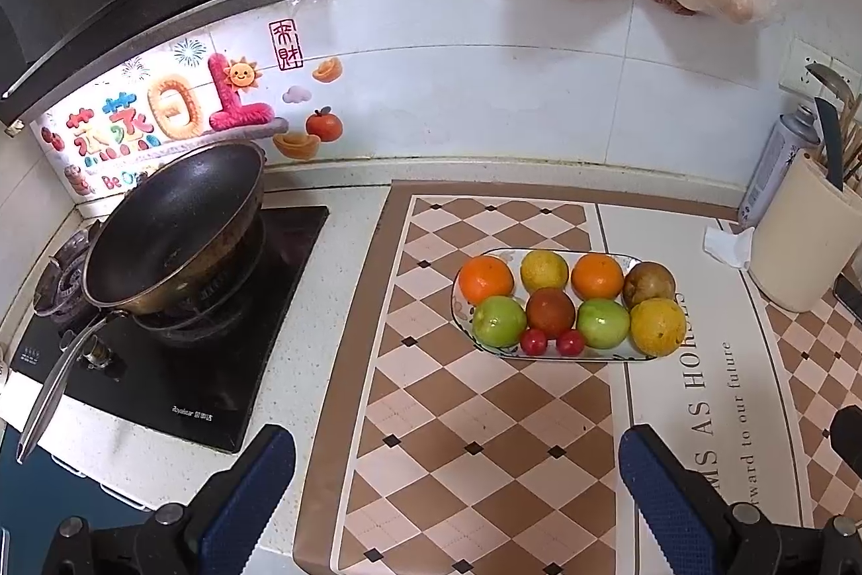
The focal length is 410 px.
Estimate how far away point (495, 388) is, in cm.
42.9
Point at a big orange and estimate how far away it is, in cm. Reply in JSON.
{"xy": [597, 276], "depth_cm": 44.7}
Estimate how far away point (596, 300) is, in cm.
42.5
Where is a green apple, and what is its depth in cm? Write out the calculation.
Location: (604, 321)
Endpoints: (603, 298), (603, 349)
Apparent size = 349 - 298 = 51 px
True size ~ 5.4 cm
Depth = focal length * true size / apparent size = 410 * 5.4 / 51 = 43.4 cm
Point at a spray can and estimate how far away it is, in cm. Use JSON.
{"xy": [762, 181], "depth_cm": 49.0}
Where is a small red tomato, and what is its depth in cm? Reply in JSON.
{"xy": [534, 342], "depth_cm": 41.0}
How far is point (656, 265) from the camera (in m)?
0.429
